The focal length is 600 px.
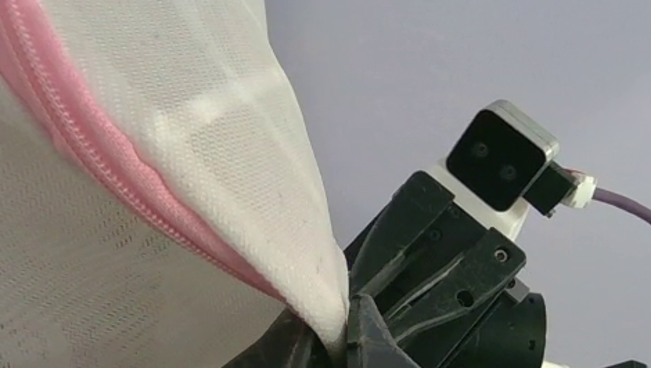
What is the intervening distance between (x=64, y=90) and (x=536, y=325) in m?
0.295

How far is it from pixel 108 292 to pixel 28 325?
1.9 cm

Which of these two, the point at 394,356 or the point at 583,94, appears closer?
the point at 394,356

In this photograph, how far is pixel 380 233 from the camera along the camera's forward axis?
0.260 m

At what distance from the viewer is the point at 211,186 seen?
11.8cm

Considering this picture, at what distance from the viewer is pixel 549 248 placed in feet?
2.547

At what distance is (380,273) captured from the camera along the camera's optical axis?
24.1 centimetres

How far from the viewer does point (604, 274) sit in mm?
771

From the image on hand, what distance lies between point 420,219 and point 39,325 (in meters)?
0.171

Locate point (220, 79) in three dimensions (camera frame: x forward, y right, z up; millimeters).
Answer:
(140, -23, 23)

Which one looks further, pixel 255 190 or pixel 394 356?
pixel 255 190

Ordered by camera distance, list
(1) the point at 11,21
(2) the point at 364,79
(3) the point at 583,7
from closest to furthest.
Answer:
(1) the point at 11,21 < (3) the point at 583,7 < (2) the point at 364,79

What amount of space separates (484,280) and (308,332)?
16.5 cm

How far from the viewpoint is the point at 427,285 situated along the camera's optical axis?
25.0 cm

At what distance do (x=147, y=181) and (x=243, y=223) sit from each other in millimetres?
19

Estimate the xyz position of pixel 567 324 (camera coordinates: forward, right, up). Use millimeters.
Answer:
(797, 334, -194)

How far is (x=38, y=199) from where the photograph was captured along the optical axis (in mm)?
140

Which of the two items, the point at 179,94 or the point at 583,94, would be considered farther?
the point at 583,94

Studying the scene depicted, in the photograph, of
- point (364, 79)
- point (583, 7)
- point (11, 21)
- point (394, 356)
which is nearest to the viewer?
point (394, 356)

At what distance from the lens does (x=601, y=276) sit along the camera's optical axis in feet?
2.530

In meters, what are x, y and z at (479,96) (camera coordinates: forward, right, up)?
(0.765, 0.197, 0.111)

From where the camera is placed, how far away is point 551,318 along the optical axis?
801 mm
